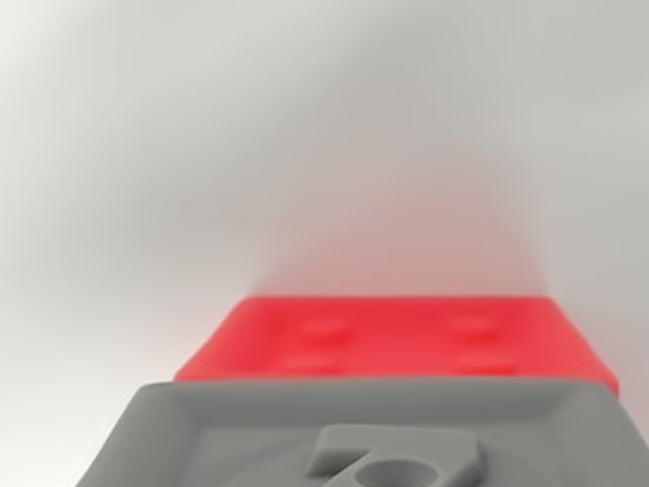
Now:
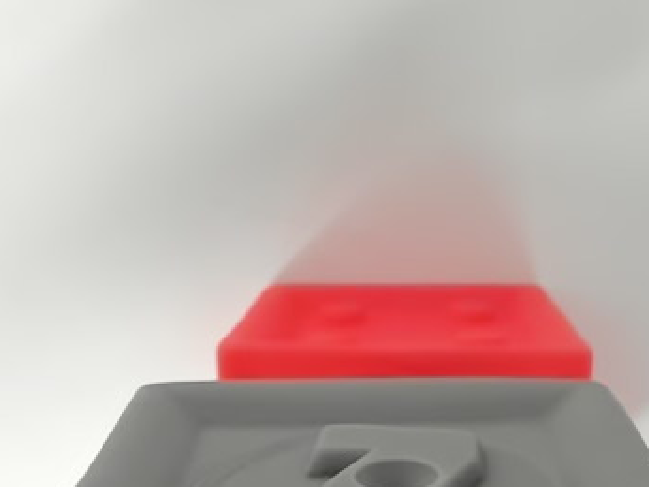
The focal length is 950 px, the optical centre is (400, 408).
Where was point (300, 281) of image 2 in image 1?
[281, 293]
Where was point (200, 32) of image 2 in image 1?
[171, 12]
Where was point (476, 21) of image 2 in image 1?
[485, 3]
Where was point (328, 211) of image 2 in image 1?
[314, 216]
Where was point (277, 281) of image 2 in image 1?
[256, 292]
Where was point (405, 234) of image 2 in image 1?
[401, 243]
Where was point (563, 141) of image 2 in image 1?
[581, 142]
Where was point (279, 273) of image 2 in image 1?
[258, 283]
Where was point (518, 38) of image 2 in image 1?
[531, 23]
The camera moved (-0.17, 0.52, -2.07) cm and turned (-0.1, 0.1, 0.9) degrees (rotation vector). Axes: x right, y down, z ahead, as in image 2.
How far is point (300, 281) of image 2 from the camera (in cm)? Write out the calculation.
In image 1: (281, 293)
Lens distortion: small
With the camera's turn undone = (281, 293) rotated by (0.1, -0.1, -0.9) degrees = (277, 293)
Parallax in x = 277 - 300 = -23 px
Pixels from centre = 277 - 400 = -123 px
Depth = (focal length * move right - pixels from centre * move ahead) / parallax = (950 * (-0.17) - (-123) * (-2.07)) / (-23) = (-161.5 - 254.61) / (-23) = -416.11 / (-23) = 18.1 cm
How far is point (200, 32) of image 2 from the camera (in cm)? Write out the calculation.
In image 1: (171, 12)
Lens distortion: small
With the camera's turn undone = (171, 12) rotated by (0.1, -0.1, -0.9) degrees = (163, 14)
Parallax in x = 163 - 200 = -37 px
Pixels from centre = 163 - 400 = -237 px
Depth = (focal length * move right - pixels from centre * move ahead) / parallax = (950 * (-0.17) - (-237) * (-2.07)) / (-37) = (-161.5 - 490.59) / (-37) = -652.09 / (-37) = 17.6 cm
